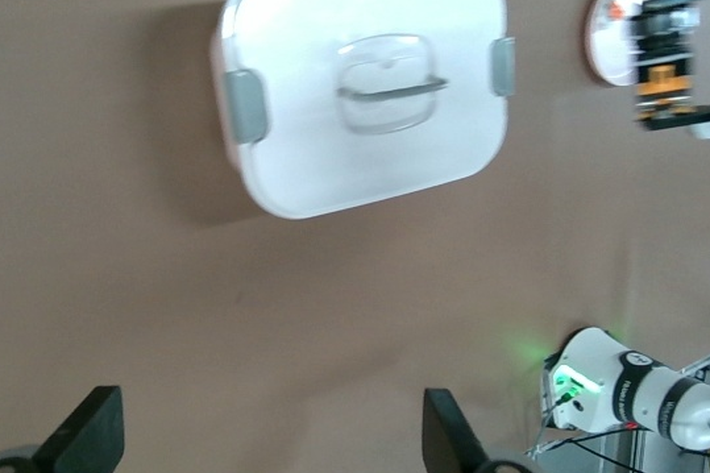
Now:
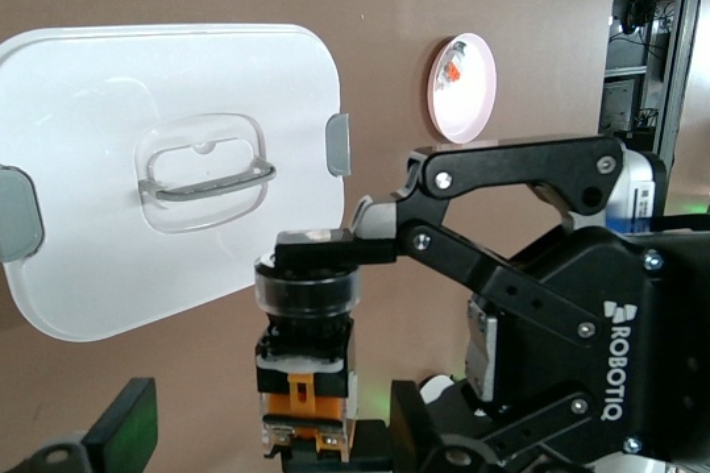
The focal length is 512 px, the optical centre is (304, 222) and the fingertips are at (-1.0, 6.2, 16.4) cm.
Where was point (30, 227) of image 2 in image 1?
[263, 116]
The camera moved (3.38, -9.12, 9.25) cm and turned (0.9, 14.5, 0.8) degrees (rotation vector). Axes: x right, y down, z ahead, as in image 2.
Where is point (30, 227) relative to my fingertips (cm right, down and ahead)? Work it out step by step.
Same point in image 1: (263, 116)
Lens distortion: small
Corrected for the turn = (263, 116) rotated by (-0.9, -14.5, -0.8) degrees = (126, 120)
Shift in y = 120 - 227 = -107 px
Pixels from centre = 120 - 222 = -102 px
Depth = (focal length × move down - pixels from centre × move ahead) / shift = (512 × (-9.12) - (-102) × 9.25) / (-107) = (-4669.44 - (-943.5)) / (-107) = -3725.94 / (-107) = 34.8 cm
Right of the camera = (x - centre x) × depth / focal length = (30 - 304) × 34.8 / 512 = -18.6 cm
Down from the camera = (y - centre y) × depth / focal length = (227 - 222) × 34.8 / 512 = 0.3 cm
Offset = (right, down, depth) - fingertips = (-18.6, 0.3, 34.8) - (-1.0, 6.2, 16.4) = (-17.6, -5.9, 18.4) cm
Between the fingers? no
